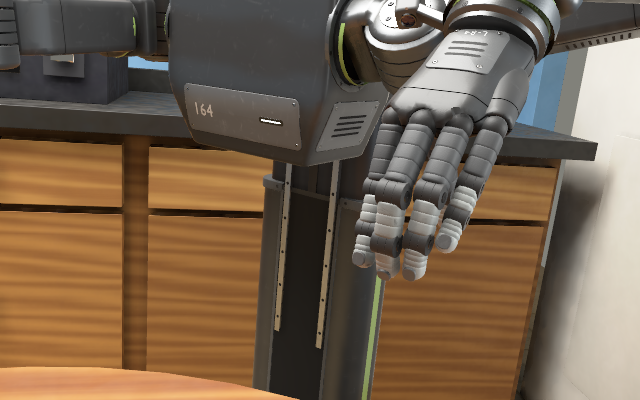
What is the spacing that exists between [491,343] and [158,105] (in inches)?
45.33

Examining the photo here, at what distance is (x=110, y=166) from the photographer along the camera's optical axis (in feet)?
4.34

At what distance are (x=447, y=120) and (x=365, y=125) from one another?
0.50 m

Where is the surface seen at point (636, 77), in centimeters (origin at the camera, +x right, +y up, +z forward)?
(84.2, 32.6, 151.3)

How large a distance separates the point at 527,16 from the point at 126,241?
1.28m

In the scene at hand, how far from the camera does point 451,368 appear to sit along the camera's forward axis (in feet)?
5.46

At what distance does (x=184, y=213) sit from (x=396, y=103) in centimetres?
119.3

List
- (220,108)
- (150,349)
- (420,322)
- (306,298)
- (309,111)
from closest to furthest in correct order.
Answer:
1. (309,111)
2. (220,108)
3. (306,298)
4. (150,349)
5. (420,322)

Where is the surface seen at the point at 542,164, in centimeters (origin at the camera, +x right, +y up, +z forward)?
(61.8, 9.9, 158.0)

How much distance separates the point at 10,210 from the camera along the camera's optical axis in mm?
1321

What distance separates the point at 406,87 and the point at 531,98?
2.13 metres

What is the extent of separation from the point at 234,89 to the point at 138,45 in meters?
0.17

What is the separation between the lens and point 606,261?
5.219ft

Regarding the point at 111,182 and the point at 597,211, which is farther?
the point at 597,211

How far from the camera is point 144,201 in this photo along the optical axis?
1.40 m

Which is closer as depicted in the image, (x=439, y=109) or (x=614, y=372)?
(x=439, y=109)

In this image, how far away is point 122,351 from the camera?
146.3 cm

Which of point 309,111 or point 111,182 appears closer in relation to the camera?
point 309,111

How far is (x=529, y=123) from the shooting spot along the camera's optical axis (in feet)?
7.39

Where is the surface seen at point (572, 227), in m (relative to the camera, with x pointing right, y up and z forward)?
(0.777, -0.085, 1.751)

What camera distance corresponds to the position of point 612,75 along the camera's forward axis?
1.60 metres

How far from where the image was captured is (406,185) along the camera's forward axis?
0.873 feet

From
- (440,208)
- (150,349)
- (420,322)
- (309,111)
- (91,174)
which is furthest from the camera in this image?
(420,322)
